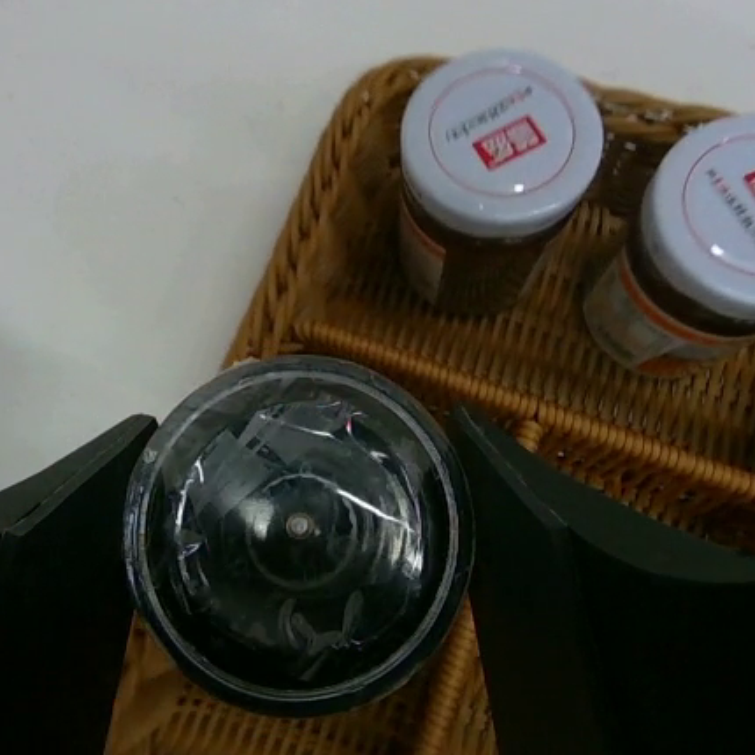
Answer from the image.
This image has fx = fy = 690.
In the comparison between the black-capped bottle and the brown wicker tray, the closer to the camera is the black-capped bottle.
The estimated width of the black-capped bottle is 5.9 cm.
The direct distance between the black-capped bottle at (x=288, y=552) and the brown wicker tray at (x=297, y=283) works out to 14.9 cm.
